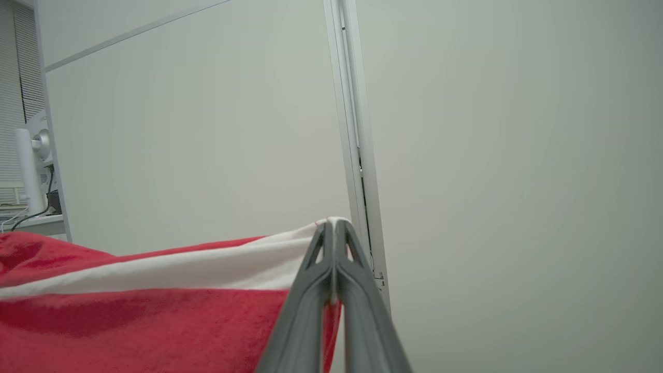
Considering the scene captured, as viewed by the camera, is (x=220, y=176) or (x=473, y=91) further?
(x=220, y=176)

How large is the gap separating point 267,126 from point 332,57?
0.218 m

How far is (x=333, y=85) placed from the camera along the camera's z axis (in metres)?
0.580

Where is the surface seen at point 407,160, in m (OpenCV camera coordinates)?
(0.174, -0.104, 0.581)

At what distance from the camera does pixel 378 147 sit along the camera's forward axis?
23.31 inches

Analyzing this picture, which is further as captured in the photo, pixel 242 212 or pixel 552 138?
pixel 242 212

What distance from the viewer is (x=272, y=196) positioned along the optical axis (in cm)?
64.0

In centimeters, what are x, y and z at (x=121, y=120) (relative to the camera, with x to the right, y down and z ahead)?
(-58.5, -23.9, 70.3)

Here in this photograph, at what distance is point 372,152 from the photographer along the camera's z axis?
23.34 inches

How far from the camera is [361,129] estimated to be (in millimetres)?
588

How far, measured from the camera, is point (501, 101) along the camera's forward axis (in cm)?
52.1

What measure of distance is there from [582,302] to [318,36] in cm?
82.2

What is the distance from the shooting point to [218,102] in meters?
0.638

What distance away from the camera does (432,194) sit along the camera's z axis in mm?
578

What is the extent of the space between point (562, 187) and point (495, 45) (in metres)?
0.324

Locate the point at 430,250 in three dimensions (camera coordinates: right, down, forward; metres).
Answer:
(0.233, 0.104, 0.595)

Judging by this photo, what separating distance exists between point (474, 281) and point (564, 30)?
0.542 meters

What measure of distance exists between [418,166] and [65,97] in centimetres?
103.1

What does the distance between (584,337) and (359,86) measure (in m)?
0.741

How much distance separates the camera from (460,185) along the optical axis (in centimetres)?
56.1

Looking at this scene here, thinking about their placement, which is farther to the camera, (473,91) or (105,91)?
(105,91)
